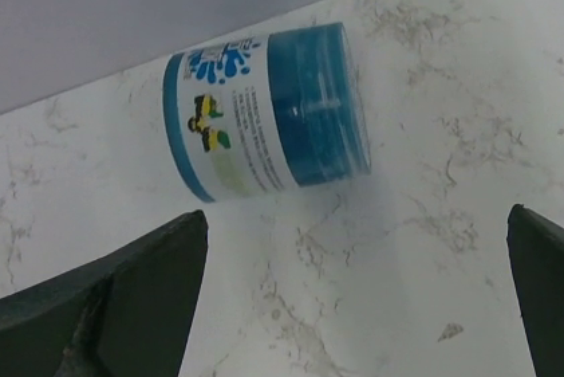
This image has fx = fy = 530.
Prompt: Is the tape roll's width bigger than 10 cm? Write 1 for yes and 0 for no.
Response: 0

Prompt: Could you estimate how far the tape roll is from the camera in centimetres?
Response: 19.2 cm

